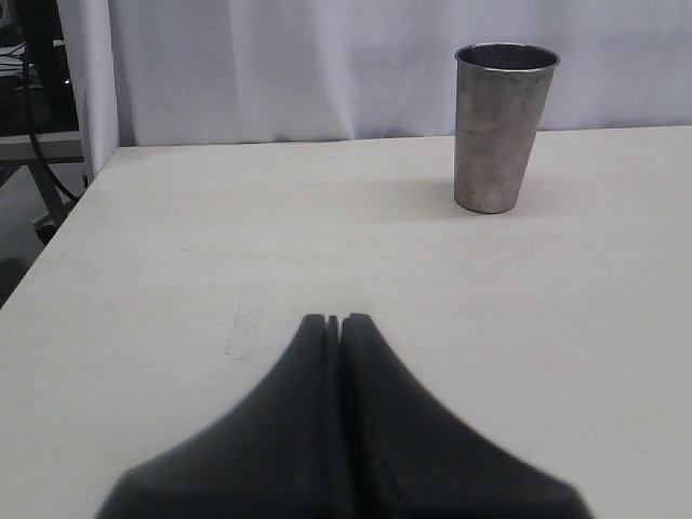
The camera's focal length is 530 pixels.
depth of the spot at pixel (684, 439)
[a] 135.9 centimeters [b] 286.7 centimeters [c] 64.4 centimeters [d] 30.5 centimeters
d
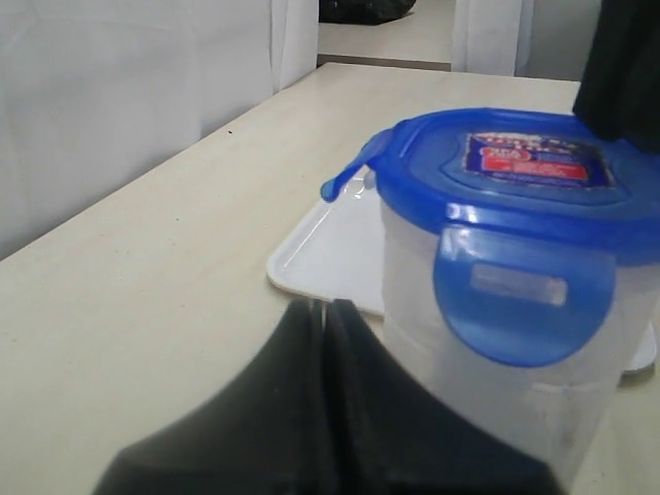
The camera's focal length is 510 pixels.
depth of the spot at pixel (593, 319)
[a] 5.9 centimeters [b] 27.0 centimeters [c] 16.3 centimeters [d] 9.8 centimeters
d
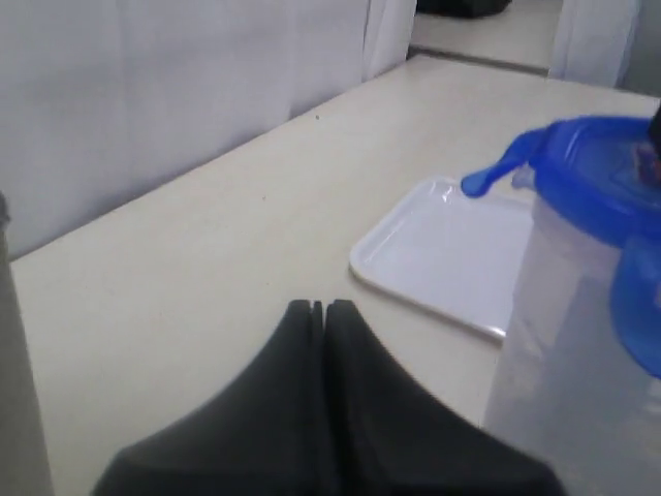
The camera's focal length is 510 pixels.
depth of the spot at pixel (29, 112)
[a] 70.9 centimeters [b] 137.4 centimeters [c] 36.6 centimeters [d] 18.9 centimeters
c
